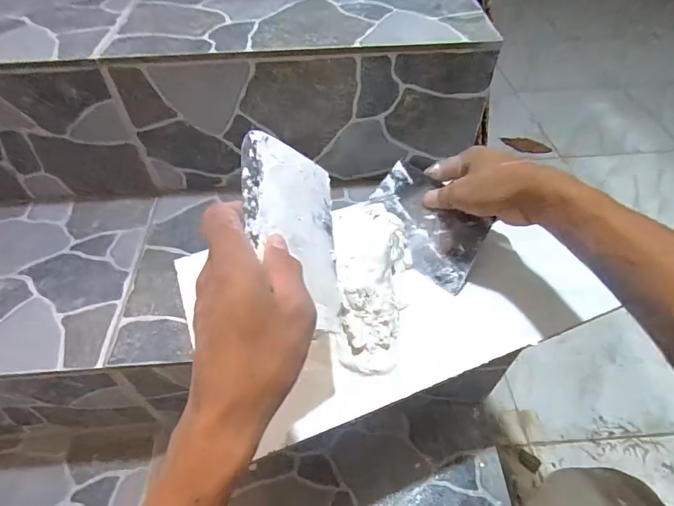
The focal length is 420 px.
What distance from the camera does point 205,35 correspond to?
17.15 inches

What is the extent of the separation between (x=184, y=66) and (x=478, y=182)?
0.306m

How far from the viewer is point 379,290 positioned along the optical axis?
0.378 meters

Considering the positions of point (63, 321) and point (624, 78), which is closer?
point (63, 321)

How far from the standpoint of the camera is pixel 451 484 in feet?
1.536

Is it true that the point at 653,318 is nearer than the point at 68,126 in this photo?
Yes

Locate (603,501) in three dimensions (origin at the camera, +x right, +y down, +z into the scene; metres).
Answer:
(0.216, 0.201, 0.341)

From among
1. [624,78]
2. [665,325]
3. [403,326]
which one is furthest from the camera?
[624,78]

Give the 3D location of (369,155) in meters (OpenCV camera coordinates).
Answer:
(0.041, -0.122, 0.525)

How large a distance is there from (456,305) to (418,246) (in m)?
0.074

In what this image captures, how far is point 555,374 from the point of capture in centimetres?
82.2

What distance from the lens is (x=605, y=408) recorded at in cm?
78.4

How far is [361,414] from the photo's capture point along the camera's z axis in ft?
1.146

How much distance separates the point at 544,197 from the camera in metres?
0.331

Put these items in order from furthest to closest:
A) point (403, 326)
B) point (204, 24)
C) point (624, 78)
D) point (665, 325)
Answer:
1. point (624, 78)
2. point (204, 24)
3. point (403, 326)
4. point (665, 325)

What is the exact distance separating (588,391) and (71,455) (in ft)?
2.815

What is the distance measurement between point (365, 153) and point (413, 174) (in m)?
0.089

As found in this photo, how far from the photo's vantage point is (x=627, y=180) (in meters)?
1.114

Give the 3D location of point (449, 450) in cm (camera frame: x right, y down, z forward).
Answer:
(13.0, 22.7, 48.4)

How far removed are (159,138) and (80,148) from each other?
3.72 inches

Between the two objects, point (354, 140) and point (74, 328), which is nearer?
point (74, 328)

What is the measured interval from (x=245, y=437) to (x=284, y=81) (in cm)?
35.2

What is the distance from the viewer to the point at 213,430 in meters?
0.209
